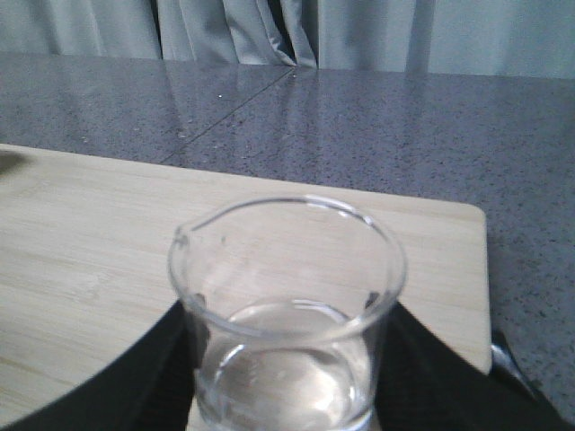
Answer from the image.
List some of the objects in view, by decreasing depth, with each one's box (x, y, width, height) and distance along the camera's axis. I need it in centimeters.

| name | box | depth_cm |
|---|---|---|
| gray curtain | [0, 0, 575, 78] | 46.3 |
| light wooden board | [0, 145, 491, 281] | 20.4 |

